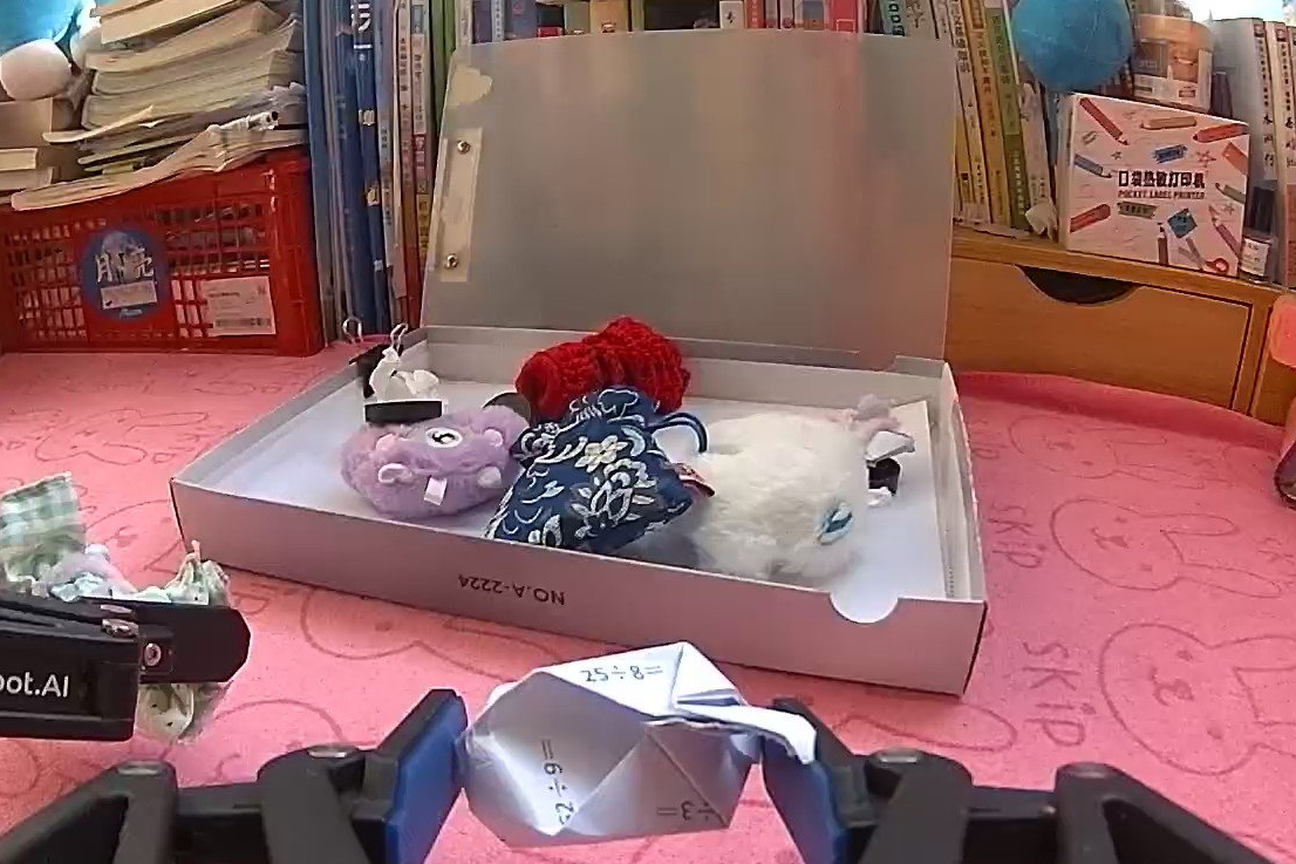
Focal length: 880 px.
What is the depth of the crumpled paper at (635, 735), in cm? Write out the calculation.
True size ≈ 2.9 cm
Opposite edges: (625, 651), (649, 837)
Size in pixels = √((649 − 625)² + (837 − 651)²) = 188 px
Distance = focal length × true size ÷ size in pixels = 880 × 2.9 ÷ 188 = 13.6 cm
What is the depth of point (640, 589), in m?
0.264
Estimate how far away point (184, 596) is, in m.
0.204
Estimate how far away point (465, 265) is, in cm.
52.3
